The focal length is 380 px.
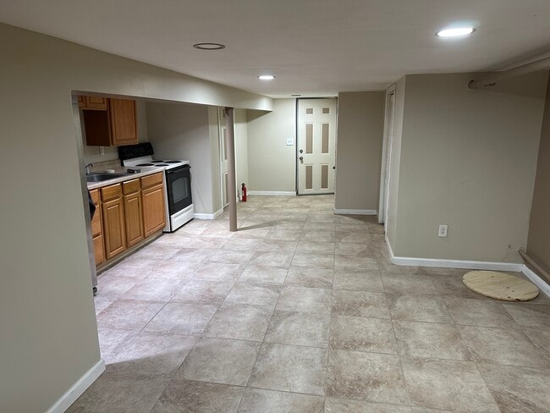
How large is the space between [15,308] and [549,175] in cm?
414

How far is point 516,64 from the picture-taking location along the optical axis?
3.10m

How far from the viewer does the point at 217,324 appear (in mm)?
3008

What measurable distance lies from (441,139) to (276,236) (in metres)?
2.44

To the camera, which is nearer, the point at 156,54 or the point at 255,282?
the point at 156,54

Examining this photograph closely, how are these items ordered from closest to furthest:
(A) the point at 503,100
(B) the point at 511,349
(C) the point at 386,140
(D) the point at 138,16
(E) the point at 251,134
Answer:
(D) the point at 138,16
(B) the point at 511,349
(A) the point at 503,100
(C) the point at 386,140
(E) the point at 251,134

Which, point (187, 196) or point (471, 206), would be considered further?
point (187, 196)

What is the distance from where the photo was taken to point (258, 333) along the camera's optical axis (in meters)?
2.87

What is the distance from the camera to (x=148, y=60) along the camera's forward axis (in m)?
2.64

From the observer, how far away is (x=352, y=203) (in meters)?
6.48

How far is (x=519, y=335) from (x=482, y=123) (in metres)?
2.01

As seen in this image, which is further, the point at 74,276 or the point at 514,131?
the point at 514,131

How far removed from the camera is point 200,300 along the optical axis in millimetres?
3422

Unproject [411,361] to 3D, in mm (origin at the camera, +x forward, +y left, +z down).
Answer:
(2518, -895, 1016)

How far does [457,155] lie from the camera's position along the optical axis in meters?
3.88

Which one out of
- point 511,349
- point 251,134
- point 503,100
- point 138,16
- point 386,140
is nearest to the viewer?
point 138,16

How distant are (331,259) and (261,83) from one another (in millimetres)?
2182

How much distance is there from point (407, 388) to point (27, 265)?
7.11 ft

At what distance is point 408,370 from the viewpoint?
7.98 feet

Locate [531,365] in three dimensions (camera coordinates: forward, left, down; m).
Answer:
(2.48, -1.65, 1.02)

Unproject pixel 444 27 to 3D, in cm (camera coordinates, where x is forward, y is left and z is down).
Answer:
(181, -80, -84)

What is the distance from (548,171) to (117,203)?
168 inches

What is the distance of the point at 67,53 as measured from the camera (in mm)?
1985
